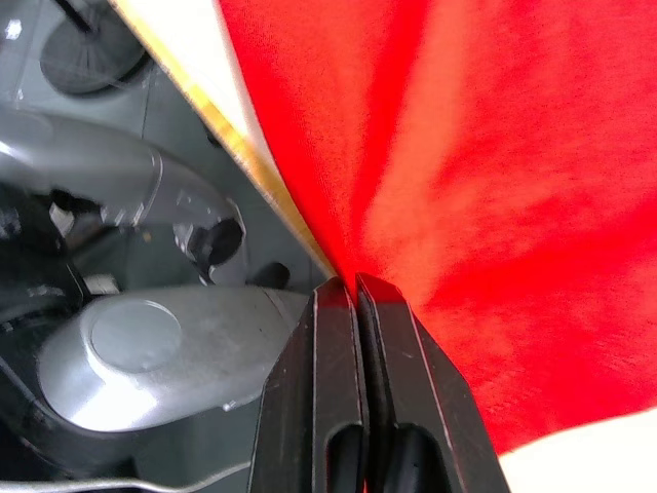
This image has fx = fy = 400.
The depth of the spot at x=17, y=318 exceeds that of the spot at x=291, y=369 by 21.8 cm.
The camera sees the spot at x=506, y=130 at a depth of 11.6 cm.
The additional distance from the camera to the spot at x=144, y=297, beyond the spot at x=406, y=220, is 19.4 cm.
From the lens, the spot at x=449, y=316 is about 10.7 cm away.
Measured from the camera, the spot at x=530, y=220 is 11.2 cm away.
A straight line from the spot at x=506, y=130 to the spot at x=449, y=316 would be 5.6 cm long.
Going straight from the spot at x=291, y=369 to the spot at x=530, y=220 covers 8.1 cm.
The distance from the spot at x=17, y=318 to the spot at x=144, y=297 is 8.7 cm.
